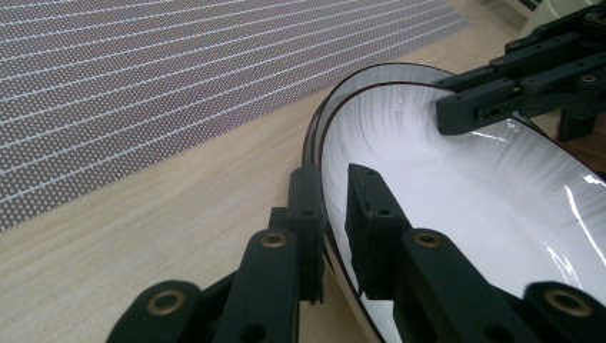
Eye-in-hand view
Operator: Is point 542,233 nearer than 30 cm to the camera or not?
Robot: yes
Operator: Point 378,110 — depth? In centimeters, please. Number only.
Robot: 18.0
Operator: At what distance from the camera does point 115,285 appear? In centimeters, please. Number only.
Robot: 12.3
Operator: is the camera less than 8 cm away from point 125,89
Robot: no
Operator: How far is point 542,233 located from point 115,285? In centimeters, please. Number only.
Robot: 22.8
